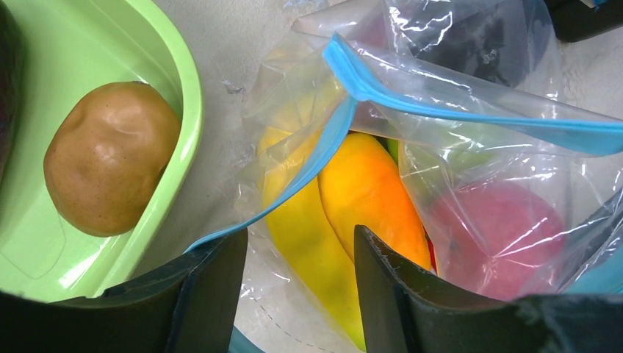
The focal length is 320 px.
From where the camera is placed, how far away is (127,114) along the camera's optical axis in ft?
0.512

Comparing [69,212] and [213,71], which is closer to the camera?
[69,212]

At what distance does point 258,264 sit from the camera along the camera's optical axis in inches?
9.03

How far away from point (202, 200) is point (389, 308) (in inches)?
6.92

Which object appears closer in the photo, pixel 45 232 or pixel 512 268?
pixel 512 268

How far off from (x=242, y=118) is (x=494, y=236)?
178 mm

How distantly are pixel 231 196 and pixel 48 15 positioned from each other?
0.164 metres

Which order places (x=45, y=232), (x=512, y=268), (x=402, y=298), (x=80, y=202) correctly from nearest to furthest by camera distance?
(x=402, y=298)
(x=80, y=202)
(x=512, y=268)
(x=45, y=232)

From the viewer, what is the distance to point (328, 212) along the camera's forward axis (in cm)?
17.7

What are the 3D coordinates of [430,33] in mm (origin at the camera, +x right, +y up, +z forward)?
(63, 79, 172)

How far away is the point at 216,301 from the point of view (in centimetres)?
10.1

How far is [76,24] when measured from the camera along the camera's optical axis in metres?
0.204

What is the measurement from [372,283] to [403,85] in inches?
4.28

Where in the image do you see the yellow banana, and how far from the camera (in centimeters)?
(303, 239), 16.9 centimeters

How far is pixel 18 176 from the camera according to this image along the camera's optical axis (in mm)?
200

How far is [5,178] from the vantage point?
0.652ft

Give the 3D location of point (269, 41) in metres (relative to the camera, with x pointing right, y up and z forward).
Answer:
(-0.034, 0.099, 0.229)

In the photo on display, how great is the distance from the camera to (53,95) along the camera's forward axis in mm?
203
